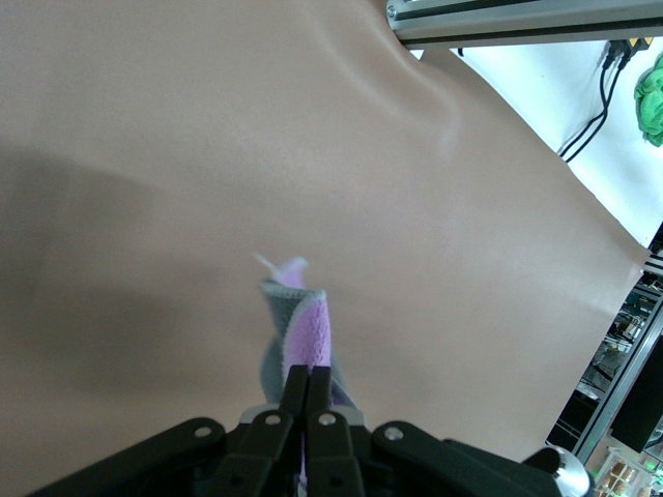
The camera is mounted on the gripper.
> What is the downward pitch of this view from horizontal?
about 51°
